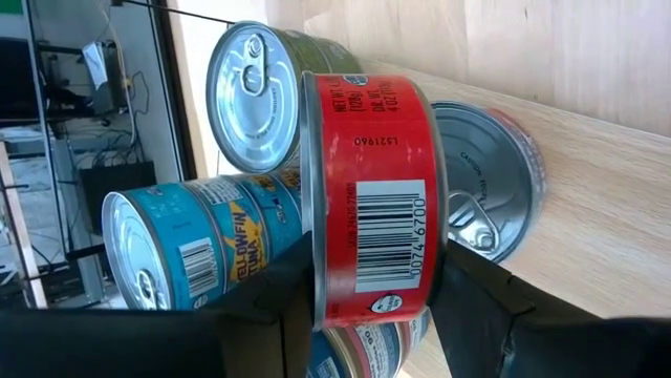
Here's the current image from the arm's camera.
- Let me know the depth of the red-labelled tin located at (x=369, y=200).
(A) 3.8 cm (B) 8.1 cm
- B
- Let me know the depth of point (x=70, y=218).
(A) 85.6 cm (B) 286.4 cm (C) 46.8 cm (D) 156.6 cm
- B
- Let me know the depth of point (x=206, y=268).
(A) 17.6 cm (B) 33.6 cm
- A
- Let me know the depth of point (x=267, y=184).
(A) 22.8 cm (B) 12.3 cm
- A
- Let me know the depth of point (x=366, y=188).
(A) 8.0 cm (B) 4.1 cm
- A
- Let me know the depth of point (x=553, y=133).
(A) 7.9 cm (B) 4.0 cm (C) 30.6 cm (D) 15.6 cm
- D
